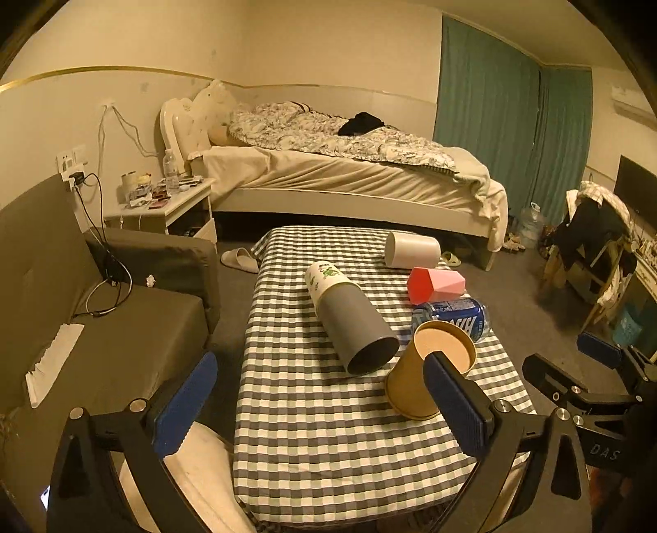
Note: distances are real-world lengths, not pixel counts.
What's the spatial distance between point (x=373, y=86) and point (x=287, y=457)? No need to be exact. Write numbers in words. two hundred ninety-four centimetres
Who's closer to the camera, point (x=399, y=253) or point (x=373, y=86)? point (x=399, y=253)
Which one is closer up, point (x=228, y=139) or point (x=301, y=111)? point (x=228, y=139)
